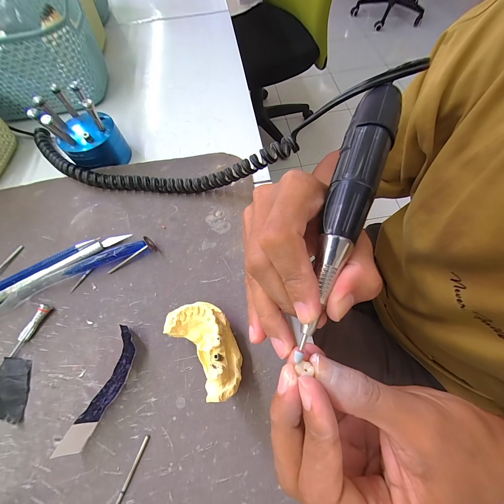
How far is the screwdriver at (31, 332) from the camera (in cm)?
18.5
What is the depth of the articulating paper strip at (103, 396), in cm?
16.1
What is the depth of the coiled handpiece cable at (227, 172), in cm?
22.4
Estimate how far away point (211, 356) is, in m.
0.148
